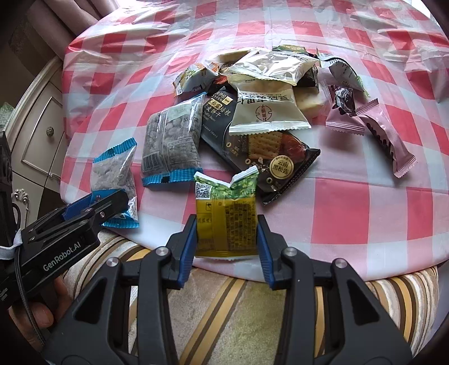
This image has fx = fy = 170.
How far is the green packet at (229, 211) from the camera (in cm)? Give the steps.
True size ≈ 3.8 cm
Edge pixels: (196, 213), (255, 211)
Size in the image = √((255 − 196)² + (213 − 211)²) = 59 px
Depth = focal length × true size / size in the image = 170 × 3.8 / 59 = 10.9 cm
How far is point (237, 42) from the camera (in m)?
0.238
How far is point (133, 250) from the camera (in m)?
0.134
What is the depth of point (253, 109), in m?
0.128
